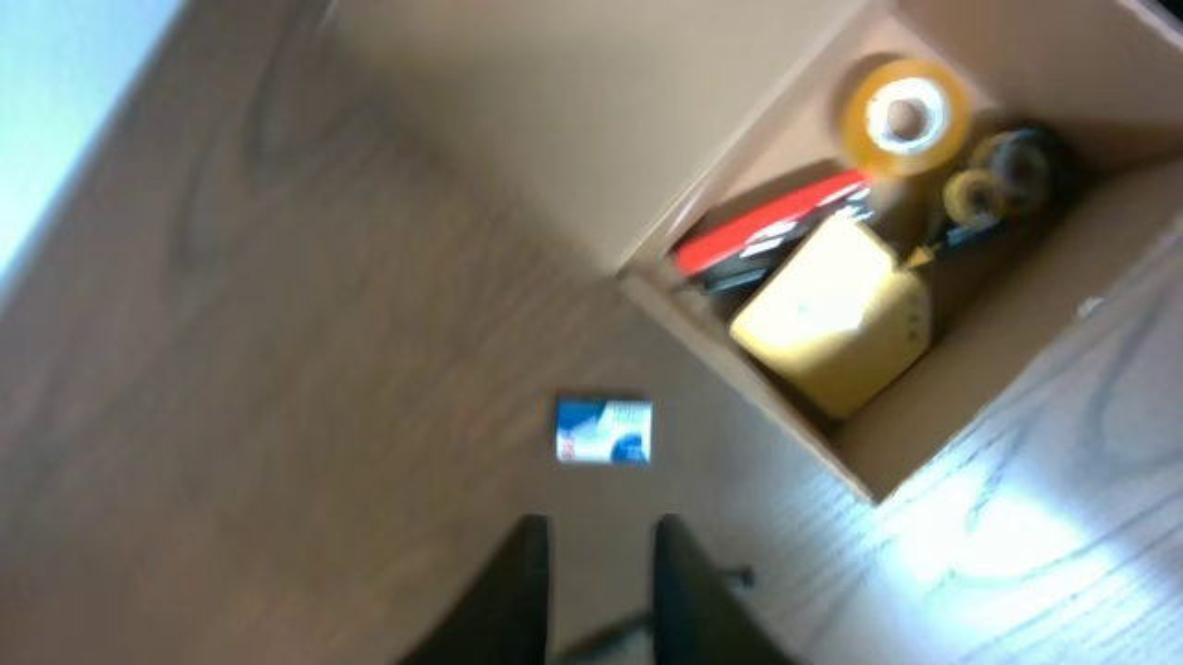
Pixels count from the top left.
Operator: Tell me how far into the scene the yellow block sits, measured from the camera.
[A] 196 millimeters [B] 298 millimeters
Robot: [B]
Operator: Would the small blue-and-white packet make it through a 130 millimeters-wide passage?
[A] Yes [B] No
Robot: [A]
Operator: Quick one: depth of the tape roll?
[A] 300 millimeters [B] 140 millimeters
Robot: [A]
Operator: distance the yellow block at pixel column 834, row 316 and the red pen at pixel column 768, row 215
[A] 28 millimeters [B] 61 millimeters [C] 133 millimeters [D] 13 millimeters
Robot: [B]
